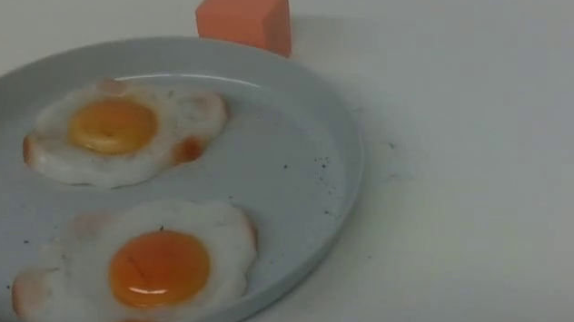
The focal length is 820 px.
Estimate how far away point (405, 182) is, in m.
0.35
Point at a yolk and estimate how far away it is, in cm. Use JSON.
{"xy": [159, 268], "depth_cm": 30.1}
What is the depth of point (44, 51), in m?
0.43
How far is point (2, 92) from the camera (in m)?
0.37
